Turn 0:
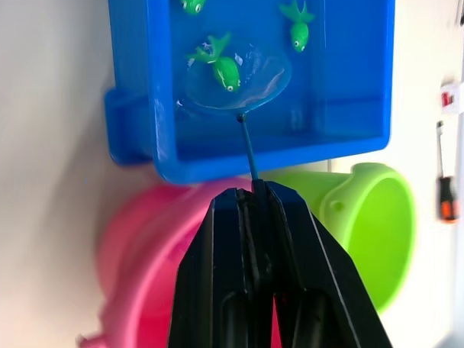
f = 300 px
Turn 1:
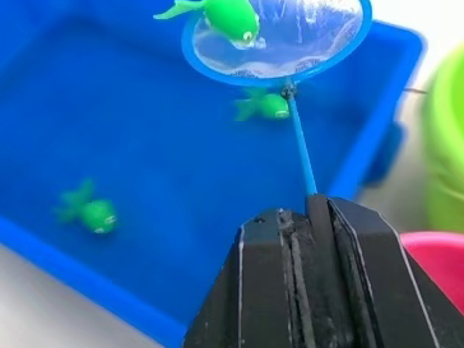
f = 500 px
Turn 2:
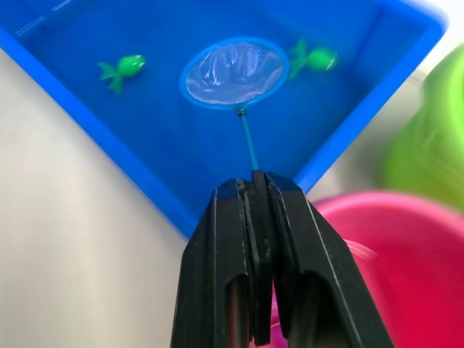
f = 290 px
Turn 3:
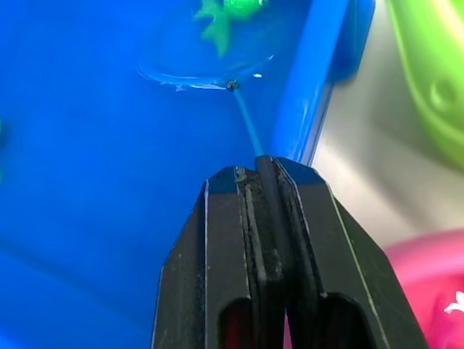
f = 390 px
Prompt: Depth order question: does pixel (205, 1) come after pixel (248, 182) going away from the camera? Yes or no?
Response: Yes.

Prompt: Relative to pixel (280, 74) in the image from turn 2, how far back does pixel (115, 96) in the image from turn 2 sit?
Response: It's 4.5 cm farther away.

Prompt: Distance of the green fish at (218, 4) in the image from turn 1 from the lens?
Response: Roughly 20.4 cm from the viewpoint.

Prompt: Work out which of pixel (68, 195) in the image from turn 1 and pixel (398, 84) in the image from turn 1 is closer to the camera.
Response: It's pixel (398, 84) in the image from turn 1.

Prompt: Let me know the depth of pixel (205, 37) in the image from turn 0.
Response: It's 20.2 cm away.

